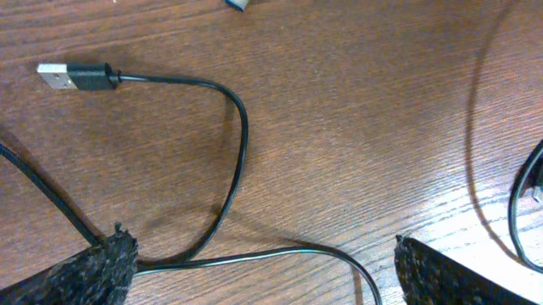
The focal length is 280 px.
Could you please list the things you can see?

A USB connector, black cables, a wooden surface and dark gripper tips.

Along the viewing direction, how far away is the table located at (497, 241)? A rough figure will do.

approximately 17 cm

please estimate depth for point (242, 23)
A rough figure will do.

approximately 15 cm

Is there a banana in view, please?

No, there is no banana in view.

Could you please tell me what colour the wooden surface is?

The wooden surface is brown.

